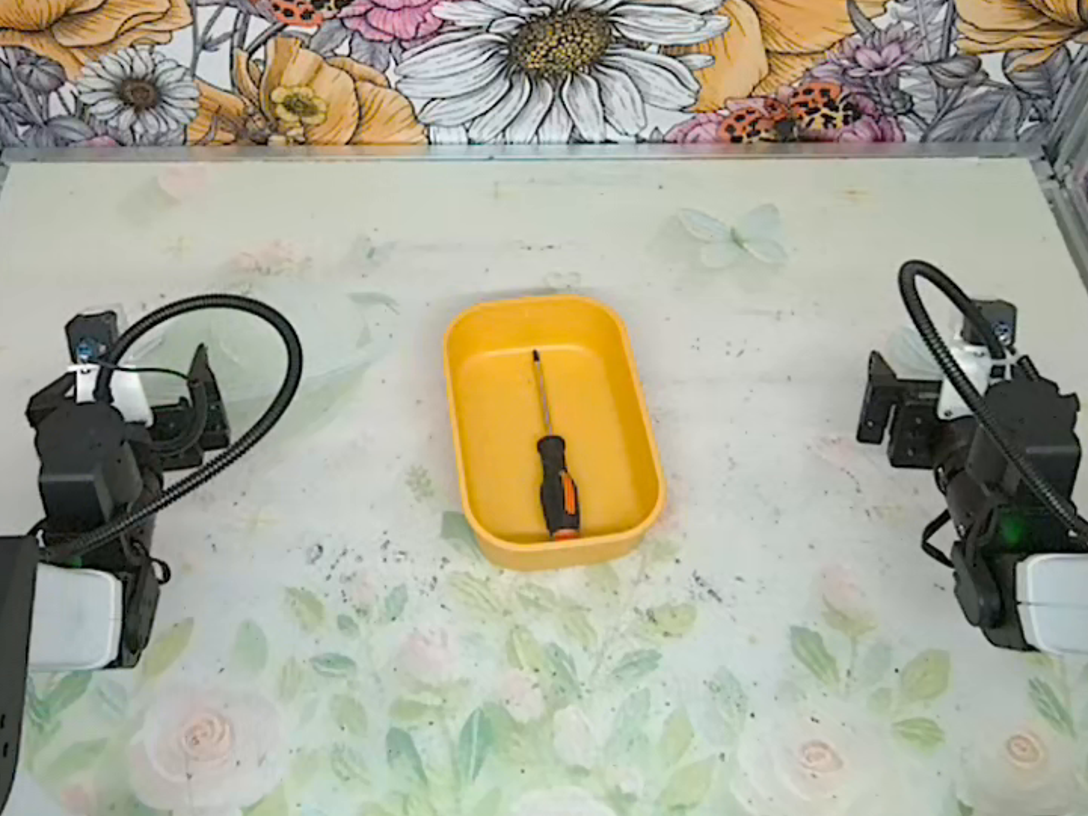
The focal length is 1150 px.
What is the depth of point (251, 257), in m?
1.15
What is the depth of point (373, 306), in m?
1.11
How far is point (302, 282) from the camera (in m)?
1.14
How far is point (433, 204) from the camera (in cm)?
120.7
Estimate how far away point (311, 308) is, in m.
1.11
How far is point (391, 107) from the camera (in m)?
1.24
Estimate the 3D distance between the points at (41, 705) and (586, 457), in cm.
47.3
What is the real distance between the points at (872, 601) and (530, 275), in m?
0.43
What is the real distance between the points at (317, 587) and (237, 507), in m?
0.10
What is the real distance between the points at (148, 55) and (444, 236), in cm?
36.0
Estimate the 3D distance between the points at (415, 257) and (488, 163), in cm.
17.2
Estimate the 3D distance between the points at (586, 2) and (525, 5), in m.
0.06
